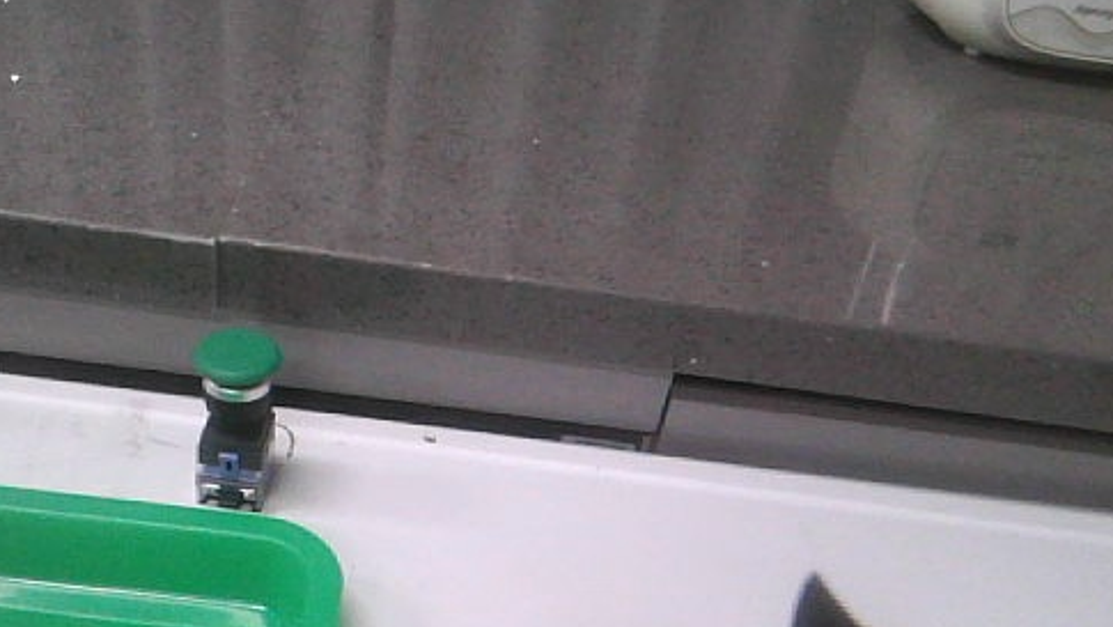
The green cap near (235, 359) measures 0.037 metres across.
